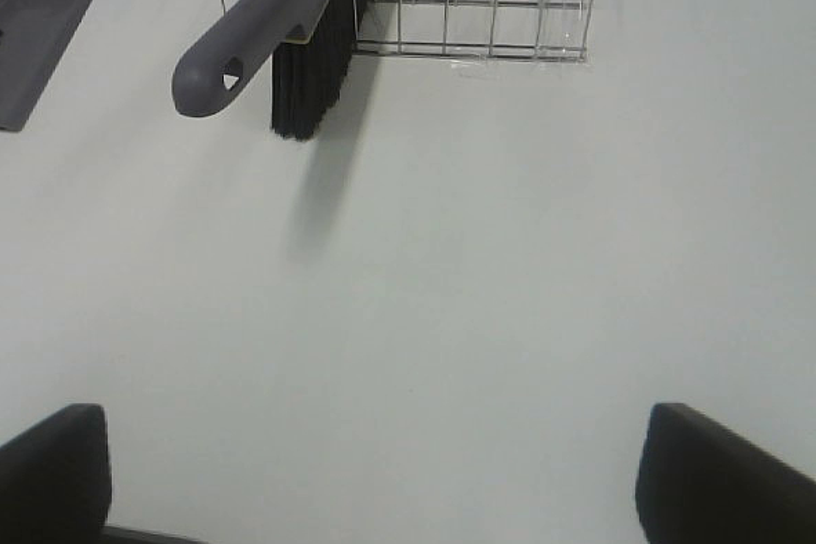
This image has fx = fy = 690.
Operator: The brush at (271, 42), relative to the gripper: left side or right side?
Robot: left
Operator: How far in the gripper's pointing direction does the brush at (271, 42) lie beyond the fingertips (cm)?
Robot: 29.3 cm
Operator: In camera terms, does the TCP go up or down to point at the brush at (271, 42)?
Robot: up
